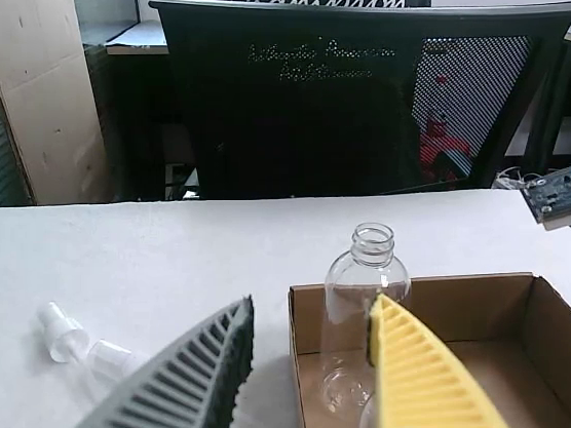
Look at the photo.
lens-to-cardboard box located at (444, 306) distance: 32.0cm
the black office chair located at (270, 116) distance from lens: 71.2cm
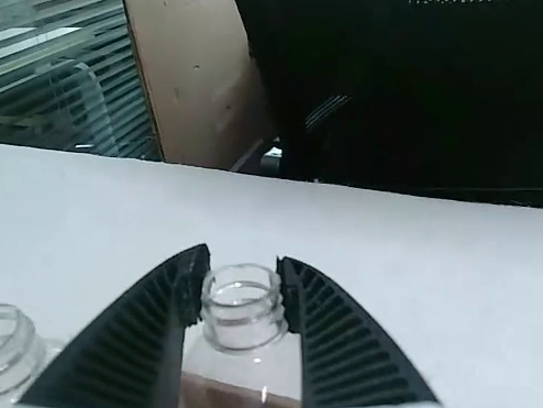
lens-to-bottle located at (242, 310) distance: 13.1cm
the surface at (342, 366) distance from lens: 9.3cm
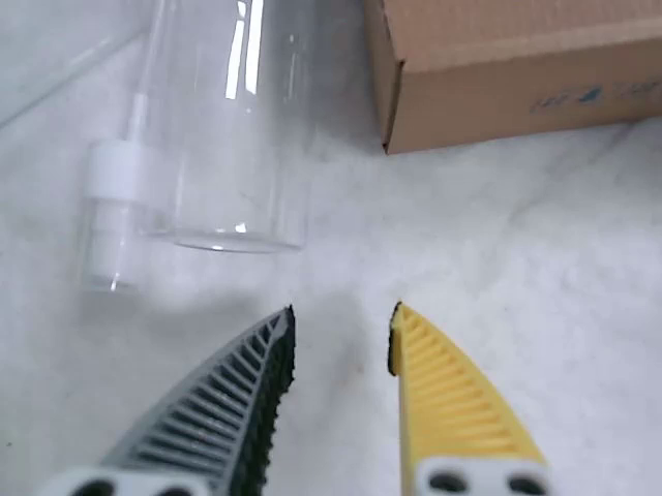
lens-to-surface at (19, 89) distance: 19.8cm
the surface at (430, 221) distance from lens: 18.2cm
